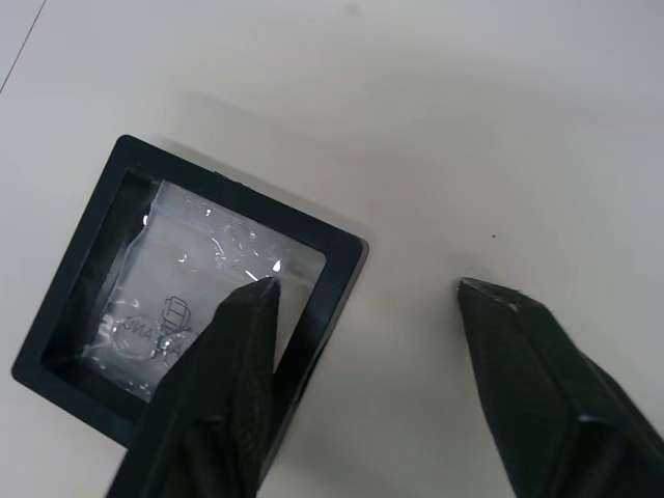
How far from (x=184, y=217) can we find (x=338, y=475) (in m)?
0.078

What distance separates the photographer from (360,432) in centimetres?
9.8

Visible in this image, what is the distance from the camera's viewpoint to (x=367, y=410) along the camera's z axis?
9.9 cm

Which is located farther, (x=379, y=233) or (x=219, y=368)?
(x=379, y=233)

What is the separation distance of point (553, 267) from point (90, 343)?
12.3cm

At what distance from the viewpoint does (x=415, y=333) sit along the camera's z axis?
10.0cm

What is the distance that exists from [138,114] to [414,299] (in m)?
0.097

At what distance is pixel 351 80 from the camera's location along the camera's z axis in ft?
0.362

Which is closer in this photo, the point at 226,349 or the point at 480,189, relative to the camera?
the point at 226,349

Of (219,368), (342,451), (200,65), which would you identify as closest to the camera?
(219,368)

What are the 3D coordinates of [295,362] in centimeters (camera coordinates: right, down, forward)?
(-0.8, 2.6, 9.3)

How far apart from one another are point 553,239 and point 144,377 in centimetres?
10.9

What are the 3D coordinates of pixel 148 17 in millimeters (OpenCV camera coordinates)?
(-57, -72, 125)

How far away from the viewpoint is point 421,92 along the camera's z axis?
0.106 meters

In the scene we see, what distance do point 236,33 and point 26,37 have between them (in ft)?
0.258

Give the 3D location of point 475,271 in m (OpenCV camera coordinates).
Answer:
(0.035, 0.006, 0.100)

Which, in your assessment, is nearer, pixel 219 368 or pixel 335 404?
pixel 219 368

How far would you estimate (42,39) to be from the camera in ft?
0.445

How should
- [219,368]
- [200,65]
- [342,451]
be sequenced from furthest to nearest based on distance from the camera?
[200,65] > [342,451] > [219,368]

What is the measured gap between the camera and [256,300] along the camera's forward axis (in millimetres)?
78

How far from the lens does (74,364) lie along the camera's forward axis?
109mm

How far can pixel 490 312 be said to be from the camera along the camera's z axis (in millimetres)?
79

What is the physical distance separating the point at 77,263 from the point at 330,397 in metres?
0.072
